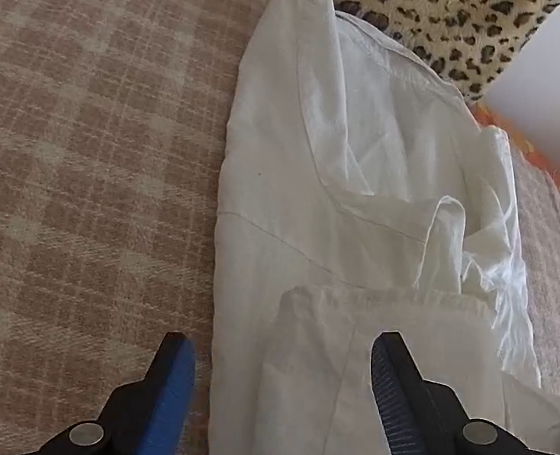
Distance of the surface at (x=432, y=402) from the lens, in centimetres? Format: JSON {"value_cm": 8.4}
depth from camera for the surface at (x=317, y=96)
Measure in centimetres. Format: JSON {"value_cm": 25.8}
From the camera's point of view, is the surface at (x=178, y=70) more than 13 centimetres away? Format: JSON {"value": true}
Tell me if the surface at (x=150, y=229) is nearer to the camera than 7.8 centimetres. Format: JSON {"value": false}
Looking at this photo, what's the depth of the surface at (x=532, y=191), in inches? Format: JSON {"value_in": 19.3}
